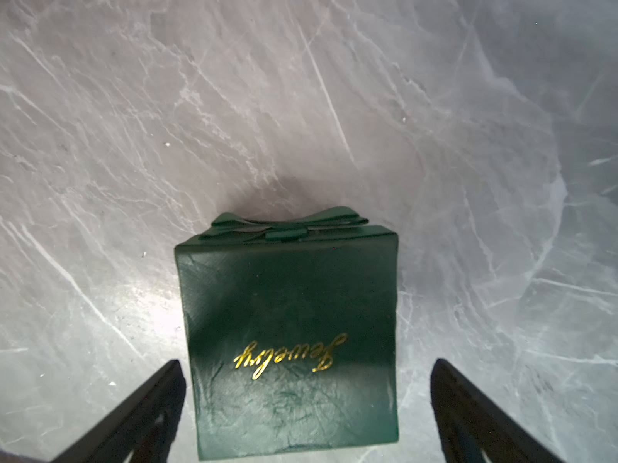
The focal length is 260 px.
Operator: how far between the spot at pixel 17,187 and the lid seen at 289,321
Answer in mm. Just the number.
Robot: 146
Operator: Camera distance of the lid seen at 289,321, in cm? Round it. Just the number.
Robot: 10
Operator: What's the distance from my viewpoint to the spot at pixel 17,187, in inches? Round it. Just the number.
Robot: 5
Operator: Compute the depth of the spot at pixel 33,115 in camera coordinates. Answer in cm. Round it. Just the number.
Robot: 12
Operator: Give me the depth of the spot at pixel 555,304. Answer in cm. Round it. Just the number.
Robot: 15
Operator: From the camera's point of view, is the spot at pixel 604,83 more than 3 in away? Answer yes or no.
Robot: yes
